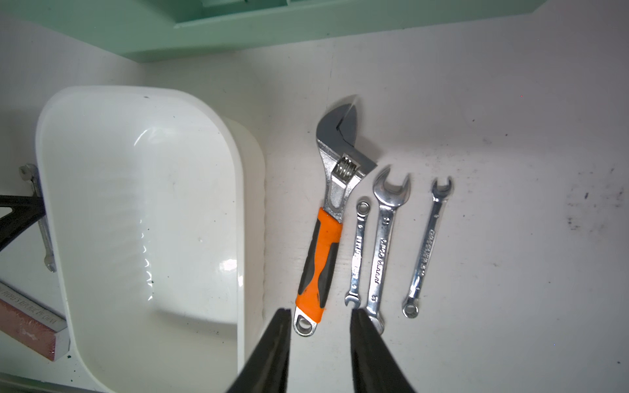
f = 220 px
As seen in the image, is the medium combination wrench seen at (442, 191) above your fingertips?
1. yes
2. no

1

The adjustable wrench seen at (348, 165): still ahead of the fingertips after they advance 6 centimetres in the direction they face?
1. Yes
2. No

1

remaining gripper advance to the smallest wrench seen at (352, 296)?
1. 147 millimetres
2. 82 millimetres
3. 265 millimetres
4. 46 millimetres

2

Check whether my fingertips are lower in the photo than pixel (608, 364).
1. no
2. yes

1

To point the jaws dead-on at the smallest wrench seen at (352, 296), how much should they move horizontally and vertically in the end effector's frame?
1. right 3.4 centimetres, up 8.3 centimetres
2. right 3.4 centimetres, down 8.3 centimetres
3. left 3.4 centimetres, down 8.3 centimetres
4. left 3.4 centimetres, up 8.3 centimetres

2

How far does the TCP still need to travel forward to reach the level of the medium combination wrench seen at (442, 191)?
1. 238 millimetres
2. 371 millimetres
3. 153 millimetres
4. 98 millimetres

4

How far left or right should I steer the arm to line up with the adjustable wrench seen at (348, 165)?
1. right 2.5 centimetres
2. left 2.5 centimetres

1

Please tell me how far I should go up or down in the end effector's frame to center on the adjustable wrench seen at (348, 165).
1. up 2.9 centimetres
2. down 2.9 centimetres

1

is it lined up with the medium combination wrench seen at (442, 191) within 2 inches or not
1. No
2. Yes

1

